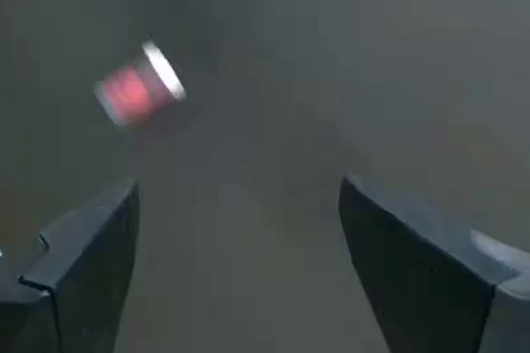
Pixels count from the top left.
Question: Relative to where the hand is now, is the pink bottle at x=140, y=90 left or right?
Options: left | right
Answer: left

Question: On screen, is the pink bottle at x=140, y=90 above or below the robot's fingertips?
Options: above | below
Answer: above

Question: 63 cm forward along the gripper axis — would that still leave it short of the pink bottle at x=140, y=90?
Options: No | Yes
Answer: No

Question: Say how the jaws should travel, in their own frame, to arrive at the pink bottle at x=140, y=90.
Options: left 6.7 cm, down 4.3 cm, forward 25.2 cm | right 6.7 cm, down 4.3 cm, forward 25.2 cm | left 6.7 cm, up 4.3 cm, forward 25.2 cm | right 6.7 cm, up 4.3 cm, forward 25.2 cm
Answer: left 6.7 cm, down 4.3 cm, forward 25.2 cm

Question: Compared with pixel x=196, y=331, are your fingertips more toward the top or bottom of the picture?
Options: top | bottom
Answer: top

